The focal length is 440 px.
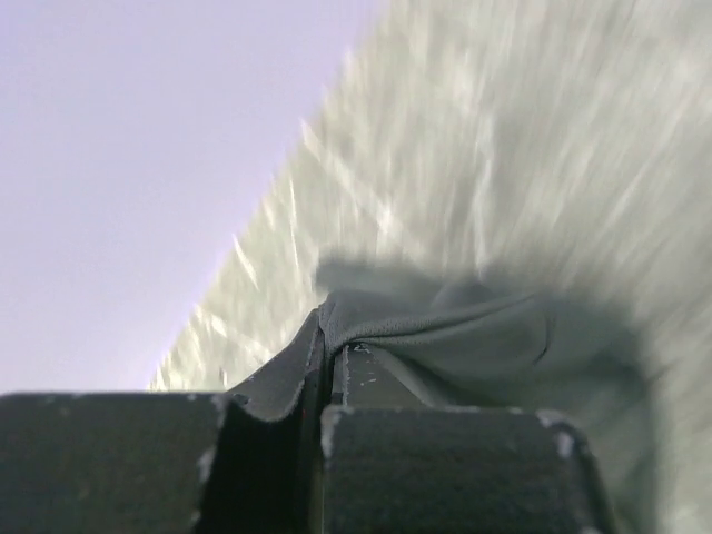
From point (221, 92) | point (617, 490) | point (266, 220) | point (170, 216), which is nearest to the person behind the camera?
point (617, 490)

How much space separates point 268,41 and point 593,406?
42.4 centimetres

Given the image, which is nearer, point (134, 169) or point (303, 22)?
point (134, 169)

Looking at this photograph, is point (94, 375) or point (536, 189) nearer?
point (536, 189)

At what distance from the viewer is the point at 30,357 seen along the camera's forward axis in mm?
406

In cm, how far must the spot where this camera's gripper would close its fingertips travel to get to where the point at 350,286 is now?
27.5

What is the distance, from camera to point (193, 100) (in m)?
0.396

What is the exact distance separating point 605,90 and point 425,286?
0.224 metres

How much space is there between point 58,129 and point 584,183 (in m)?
0.417

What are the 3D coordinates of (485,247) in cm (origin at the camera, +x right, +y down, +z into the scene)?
(11.3, -1.9, 37.6)

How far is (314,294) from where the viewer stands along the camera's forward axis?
1.451 feet

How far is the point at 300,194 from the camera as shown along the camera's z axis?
48.1 centimetres

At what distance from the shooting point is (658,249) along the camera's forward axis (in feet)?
1.043

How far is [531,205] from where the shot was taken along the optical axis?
36.7 centimetres

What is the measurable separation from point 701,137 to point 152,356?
0.570m

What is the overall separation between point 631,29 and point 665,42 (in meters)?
0.030

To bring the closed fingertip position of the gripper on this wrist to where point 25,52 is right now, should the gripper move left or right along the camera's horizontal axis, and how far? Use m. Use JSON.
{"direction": "left", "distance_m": 0.220}

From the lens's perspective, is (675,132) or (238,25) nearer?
(675,132)

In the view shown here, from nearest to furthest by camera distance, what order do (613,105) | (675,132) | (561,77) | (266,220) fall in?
(675,132) < (613,105) < (561,77) < (266,220)

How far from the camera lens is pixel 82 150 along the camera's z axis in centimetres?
35.1

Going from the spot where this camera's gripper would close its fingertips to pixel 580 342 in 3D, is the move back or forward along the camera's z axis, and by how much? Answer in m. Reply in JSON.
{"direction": "forward", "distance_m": 0.172}

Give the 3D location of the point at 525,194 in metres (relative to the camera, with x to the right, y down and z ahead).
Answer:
(0.146, -0.065, 0.371)

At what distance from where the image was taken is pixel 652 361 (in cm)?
30.3

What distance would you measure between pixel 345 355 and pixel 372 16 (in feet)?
1.640

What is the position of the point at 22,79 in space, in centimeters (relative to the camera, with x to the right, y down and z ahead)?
(-23.2, -13.3, 30.2)

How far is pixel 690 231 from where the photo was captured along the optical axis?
311 millimetres

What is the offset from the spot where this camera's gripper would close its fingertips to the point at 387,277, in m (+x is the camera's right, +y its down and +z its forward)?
(0.037, -0.010, 0.261)
